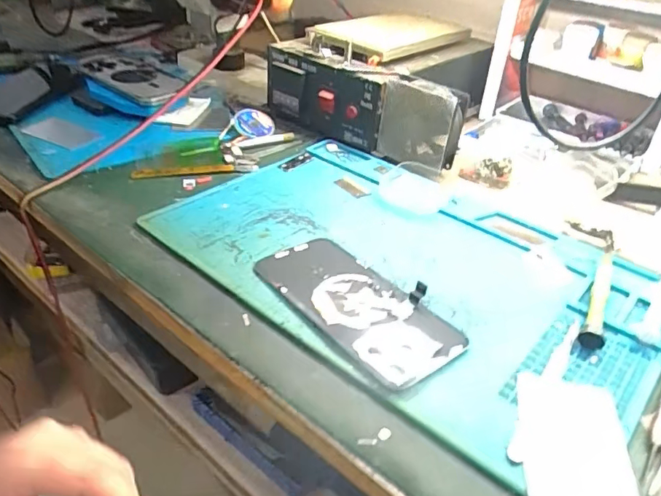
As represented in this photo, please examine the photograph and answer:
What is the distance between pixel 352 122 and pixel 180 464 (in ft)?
2.613

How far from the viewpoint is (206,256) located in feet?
1.339

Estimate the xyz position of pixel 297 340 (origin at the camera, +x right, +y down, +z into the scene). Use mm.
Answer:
(-21, 60, 342)

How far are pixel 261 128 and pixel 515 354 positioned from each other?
37.5 cm

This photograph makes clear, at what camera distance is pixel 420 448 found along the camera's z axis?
28.1cm

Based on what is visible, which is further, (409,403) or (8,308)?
(8,308)

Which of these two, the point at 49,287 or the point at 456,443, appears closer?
the point at 456,443

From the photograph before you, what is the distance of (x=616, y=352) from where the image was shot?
1.130 feet

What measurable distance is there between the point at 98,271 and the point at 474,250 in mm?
309

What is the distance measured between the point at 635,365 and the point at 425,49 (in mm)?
408

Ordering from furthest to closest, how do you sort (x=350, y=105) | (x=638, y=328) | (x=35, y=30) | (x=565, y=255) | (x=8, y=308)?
(x=8, y=308) > (x=35, y=30) > (x=350, y=105) > (x=565, y=255) > (x=638, y=328)

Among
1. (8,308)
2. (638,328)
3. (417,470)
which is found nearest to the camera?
(417,470)

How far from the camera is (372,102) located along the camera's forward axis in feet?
1.742

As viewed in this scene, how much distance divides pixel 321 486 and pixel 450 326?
0.167 m

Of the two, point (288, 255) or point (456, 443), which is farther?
point (288, 255)

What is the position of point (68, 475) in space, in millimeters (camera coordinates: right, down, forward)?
(-137, 119, 274)

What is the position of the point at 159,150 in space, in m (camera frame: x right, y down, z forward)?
(-0.177, -0.101, 0.544)

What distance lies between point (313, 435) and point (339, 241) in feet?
0.590

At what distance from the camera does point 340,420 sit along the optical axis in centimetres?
29.5

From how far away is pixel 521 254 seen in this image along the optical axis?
431 mm

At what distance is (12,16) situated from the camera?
82.6 centimetres

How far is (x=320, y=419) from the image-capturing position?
296mm

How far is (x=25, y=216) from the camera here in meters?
0.473
